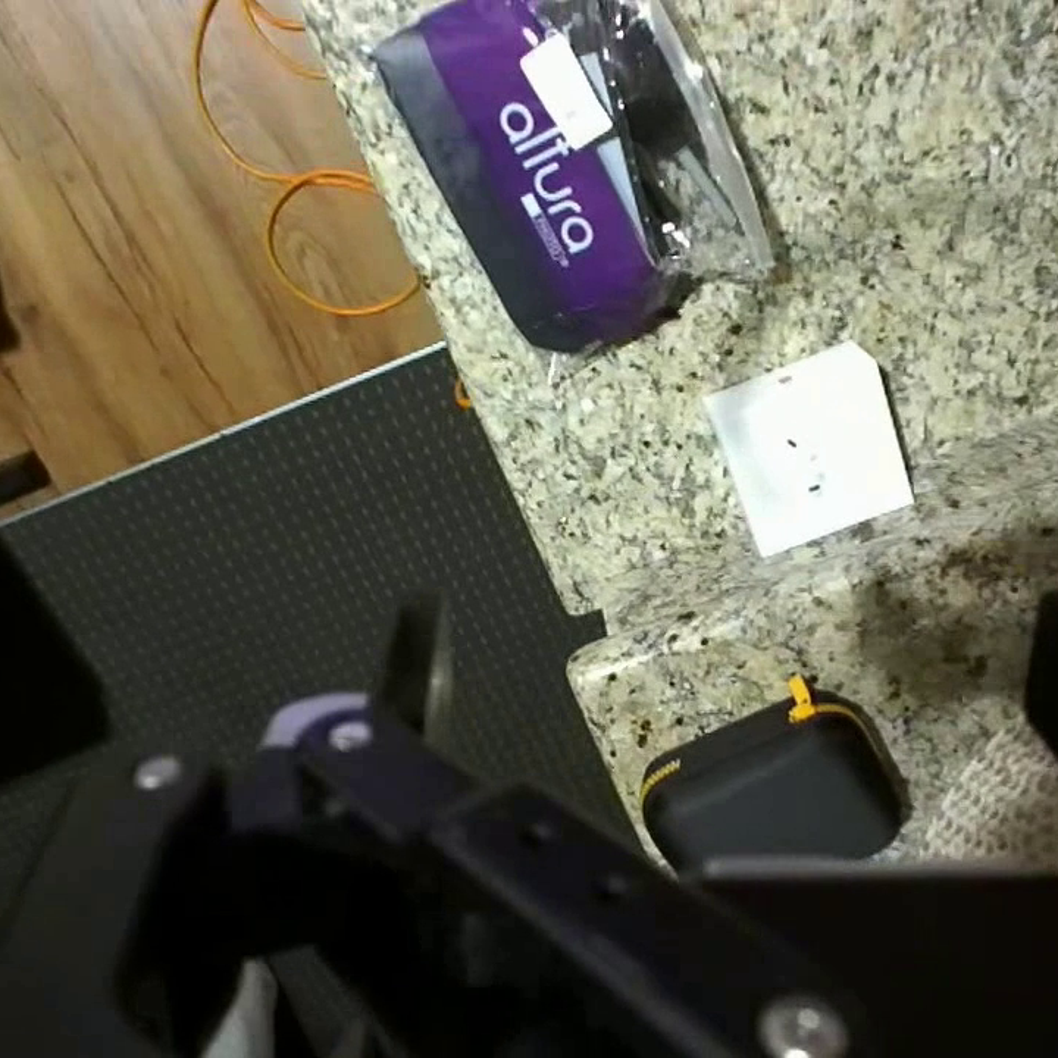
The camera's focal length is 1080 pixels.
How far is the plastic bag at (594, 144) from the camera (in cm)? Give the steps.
Physical span ~ 15.3 cm
Endpoints: (453, 211), (713, 89)
Apparent span = sqrt((713 - 453)**2 + (211 - 89)**2) = 287 px
Depth = focal length * physical span / apparent span = 1080 * 15.3 / 287 = 57.6 cm
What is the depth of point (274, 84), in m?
1.378
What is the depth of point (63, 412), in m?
1.539
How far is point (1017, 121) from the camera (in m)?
0.620
